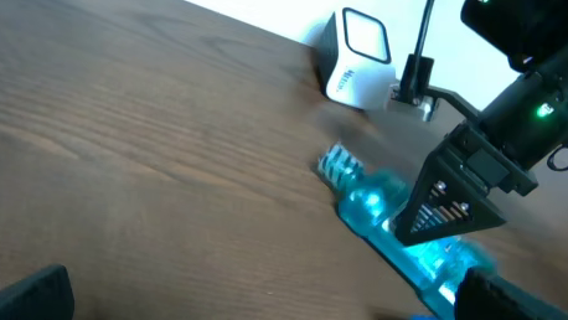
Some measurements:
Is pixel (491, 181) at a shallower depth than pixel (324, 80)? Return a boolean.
true

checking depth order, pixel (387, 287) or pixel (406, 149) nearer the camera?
pixel (387, 287)

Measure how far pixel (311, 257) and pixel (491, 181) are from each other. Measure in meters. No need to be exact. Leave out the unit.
0.14

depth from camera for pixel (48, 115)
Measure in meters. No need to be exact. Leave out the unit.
0.30

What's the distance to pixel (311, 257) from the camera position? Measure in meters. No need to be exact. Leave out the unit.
0.32

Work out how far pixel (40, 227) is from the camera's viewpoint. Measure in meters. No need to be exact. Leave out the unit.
0.24

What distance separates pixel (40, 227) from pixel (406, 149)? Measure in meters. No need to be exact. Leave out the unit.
0.42

